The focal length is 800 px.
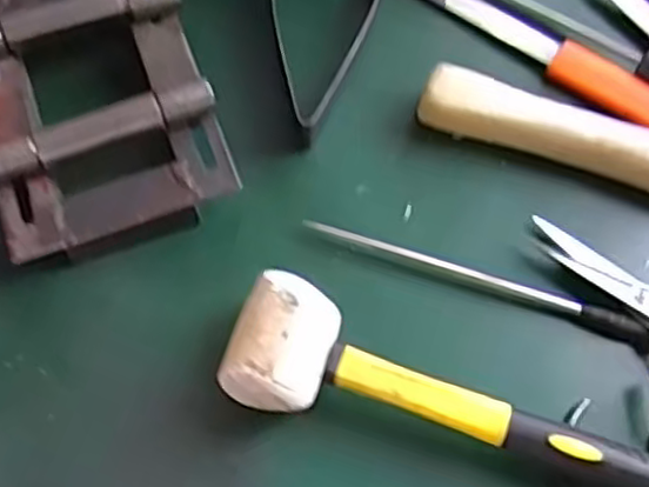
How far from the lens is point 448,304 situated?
0.468 m

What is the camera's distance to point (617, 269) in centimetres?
45.8

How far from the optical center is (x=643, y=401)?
443 millimetres

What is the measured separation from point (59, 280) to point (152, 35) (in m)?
0.164

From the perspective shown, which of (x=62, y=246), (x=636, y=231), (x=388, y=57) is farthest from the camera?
(x=388, y=57)

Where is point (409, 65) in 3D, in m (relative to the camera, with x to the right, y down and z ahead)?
(0.057, -0.119, 0.535)

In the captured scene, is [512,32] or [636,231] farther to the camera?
[512,32]

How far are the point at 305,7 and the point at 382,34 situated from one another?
5.6cm

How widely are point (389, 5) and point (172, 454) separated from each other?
32.7 centimetres

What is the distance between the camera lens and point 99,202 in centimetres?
45.2

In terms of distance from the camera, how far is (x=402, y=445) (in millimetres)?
425

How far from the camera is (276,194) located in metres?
0.482

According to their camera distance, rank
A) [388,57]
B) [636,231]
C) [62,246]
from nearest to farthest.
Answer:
[62,246]
[636,231]
[388,57]

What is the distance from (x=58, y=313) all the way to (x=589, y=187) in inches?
12.90

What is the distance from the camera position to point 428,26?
1.798ft

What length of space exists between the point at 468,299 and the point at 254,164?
0.151m

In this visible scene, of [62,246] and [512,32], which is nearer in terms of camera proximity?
[62,246]

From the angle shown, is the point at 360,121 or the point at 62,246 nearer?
the point at 62,246

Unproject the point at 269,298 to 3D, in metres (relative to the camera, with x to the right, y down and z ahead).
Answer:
(-0.028, 0.028, 0.409)

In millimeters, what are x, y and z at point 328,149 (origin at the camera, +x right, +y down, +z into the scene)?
(2, -58, 498)

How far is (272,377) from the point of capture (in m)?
0.393

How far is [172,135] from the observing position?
46.7cm
